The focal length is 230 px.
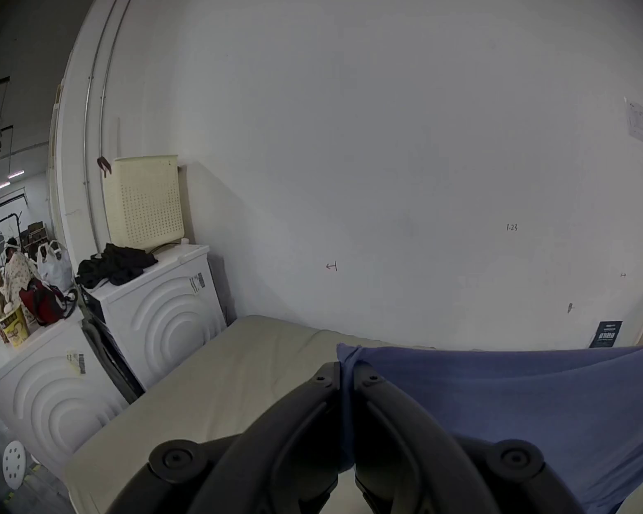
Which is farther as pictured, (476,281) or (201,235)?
(201,235)

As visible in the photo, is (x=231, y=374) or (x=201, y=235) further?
(x=201, y=235)

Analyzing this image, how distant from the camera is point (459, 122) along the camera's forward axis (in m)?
0.56

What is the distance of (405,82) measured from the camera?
23.17 inches

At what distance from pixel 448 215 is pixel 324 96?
59.9cm

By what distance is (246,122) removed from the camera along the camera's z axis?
2.892 feet

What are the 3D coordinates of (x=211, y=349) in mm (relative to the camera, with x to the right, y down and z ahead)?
(-448, 365, 835)

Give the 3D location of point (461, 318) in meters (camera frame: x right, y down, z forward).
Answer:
(0.514, 0.227, 0.741)

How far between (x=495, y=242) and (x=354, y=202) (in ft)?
1.66

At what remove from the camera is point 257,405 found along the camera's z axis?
0.59 m

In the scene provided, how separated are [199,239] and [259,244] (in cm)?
47.1

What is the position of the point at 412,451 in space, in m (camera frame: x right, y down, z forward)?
(0.023, 0.053, 0.045)

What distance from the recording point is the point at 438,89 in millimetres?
552

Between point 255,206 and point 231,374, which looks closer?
point 231,374

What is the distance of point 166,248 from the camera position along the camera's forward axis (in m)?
1.10

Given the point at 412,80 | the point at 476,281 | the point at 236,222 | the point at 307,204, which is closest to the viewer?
the point at 412,80

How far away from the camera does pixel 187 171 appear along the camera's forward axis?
1.13 meters

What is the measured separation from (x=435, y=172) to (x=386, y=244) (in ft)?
0.98

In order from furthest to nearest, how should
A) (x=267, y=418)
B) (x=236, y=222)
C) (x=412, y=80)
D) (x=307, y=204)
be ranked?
1. (x=236, y=222)
2. (x=307, y=204)
3. (x=412, y=80)
4. (x=267, y=418)

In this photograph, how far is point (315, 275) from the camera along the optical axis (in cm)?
96.1

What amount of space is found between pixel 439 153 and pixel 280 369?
0.88m

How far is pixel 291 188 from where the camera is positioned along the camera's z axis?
886mm

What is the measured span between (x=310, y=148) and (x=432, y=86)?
47.6cm
